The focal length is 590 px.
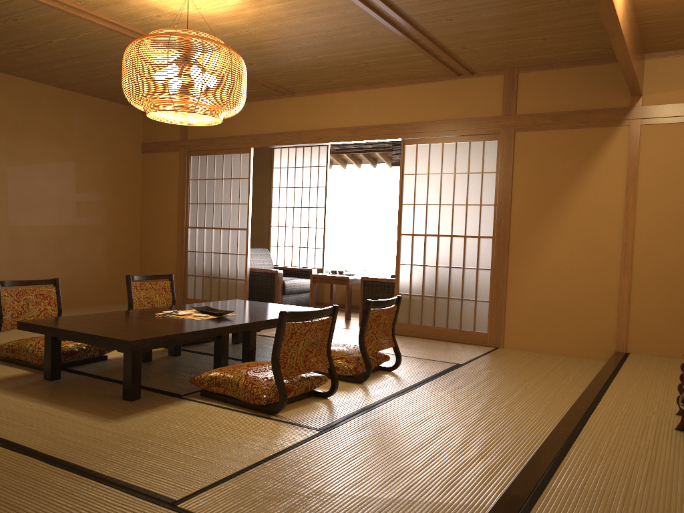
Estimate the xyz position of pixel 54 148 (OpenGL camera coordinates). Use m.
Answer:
(-3.23, 1.35, -6.66)

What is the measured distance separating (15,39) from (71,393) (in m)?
3.35

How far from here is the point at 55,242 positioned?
6.74 meters

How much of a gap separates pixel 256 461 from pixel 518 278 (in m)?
3.51

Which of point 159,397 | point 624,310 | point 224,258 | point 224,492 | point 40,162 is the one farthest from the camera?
point 224,258

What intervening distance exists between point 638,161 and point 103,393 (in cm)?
430

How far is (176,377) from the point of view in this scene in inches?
149

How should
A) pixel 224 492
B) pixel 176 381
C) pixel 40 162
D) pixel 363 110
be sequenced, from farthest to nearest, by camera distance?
pixel 40 162 → pixel 363 110 → pixel 176 381 → pixel 224 492

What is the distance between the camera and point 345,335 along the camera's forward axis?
18.7 ft

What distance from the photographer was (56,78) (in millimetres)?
6251

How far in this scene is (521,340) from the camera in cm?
528

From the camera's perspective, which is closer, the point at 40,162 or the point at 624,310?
the point at 624,310

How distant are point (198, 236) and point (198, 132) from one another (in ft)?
13.3

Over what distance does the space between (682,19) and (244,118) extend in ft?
14.6

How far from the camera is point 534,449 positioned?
8.85 ft

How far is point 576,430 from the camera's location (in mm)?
2704

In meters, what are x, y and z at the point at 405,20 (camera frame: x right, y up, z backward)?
(0.45, 1.75, -4.18)

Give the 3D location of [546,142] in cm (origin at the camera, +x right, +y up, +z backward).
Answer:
(177, 109, -513)

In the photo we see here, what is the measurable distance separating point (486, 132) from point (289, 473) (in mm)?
3989

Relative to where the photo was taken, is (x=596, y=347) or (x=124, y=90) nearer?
(x=124, y=90)

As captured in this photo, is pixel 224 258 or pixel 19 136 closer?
pixel 19 136

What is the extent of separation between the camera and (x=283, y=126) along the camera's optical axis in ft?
21.5

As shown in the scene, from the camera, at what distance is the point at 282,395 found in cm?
301
